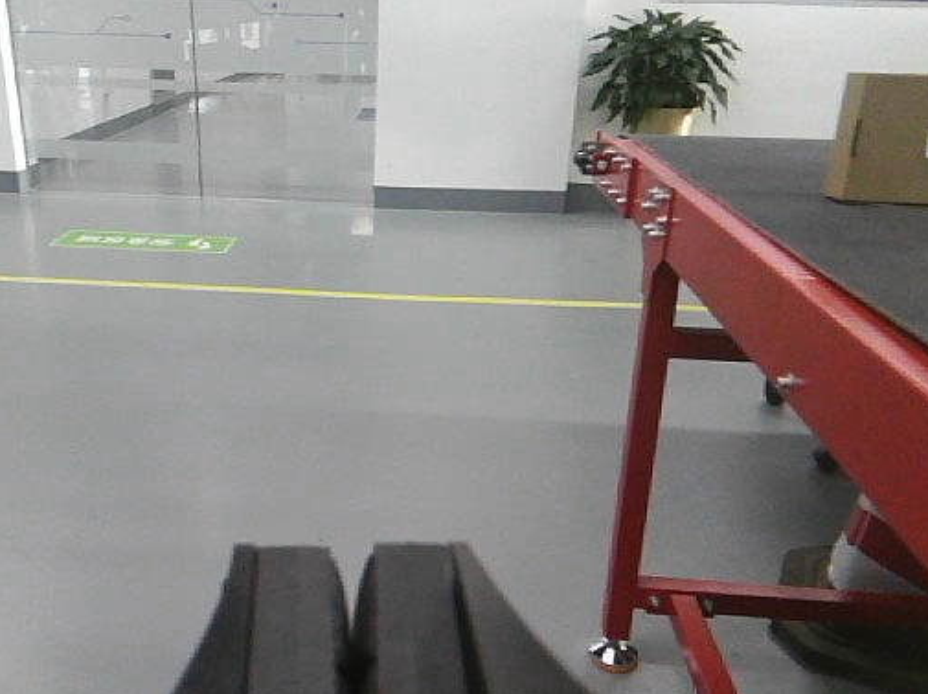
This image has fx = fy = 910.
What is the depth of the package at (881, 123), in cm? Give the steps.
Physical size ≈ 15.7 cm
Opposite edges: (881, 74), (881, 202)
Apparent size = 202 - 74 = 128 px
Distance from the camera = focal length · physical size / apparent size = 910 · 15.7 / 128 = 111.6 cm
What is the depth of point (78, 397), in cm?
232.8
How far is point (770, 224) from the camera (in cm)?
102.3
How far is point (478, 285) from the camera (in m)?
3.27
